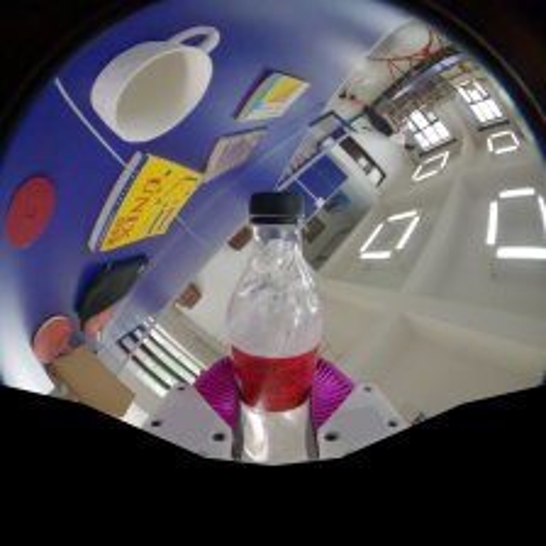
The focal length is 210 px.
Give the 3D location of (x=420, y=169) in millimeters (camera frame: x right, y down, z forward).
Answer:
(6138, -4294, 6454)

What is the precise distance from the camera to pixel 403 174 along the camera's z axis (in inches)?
290.85

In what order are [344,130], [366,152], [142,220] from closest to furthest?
[142,220] → [344,130] → [366,152]

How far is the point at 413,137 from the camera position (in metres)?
6.61

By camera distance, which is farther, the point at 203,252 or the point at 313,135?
the point at 203,252

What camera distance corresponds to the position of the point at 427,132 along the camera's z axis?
5.71 m

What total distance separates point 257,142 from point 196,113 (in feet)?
1.12

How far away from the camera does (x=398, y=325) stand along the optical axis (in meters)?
2.65

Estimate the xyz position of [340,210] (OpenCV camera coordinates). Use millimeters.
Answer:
(3001, -2767, 9002)

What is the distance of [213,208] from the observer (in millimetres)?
821

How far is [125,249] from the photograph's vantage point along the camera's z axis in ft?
1.37

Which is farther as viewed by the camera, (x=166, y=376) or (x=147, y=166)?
(x=166, y=376)

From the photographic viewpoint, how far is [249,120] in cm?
41.2

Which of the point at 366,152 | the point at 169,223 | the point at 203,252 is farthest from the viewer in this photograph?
the point at 366,152

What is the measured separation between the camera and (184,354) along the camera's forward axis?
515.2 cm

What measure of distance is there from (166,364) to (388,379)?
14.981 ft

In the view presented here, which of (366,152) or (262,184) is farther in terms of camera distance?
(366,152)

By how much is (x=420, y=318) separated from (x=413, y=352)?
2.363 feet

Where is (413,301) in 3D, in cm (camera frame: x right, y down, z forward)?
(199.7, 40.9, 254.7)

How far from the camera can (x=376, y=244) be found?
6.24 m

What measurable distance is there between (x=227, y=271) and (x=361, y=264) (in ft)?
13.27

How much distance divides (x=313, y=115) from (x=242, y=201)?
626 mm

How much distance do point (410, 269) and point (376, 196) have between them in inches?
159.11
